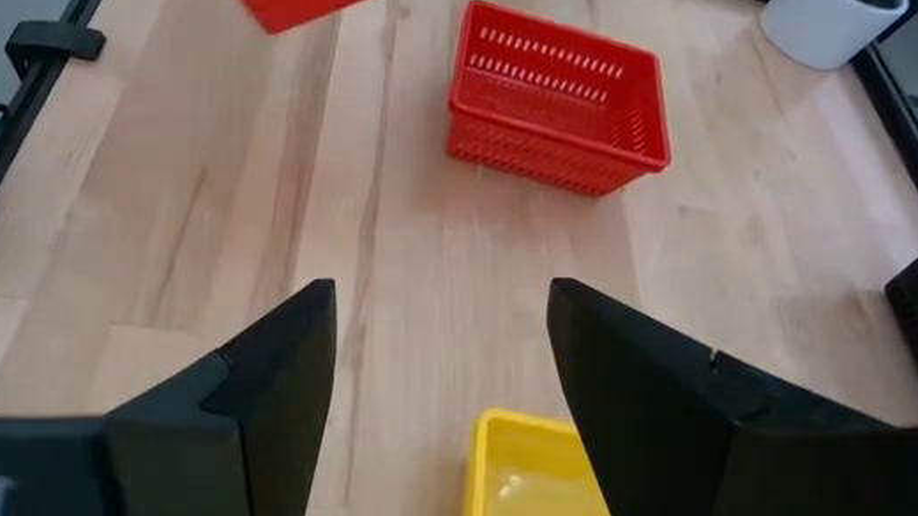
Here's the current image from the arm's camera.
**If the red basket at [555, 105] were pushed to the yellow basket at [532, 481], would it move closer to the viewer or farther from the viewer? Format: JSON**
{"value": "closer"}

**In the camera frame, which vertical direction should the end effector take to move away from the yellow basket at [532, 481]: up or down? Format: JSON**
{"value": "up"}

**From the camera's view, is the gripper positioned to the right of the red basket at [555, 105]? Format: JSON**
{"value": false}

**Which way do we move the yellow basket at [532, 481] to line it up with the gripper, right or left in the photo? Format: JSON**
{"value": "left"}

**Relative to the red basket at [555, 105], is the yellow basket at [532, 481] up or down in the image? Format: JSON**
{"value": "down"}

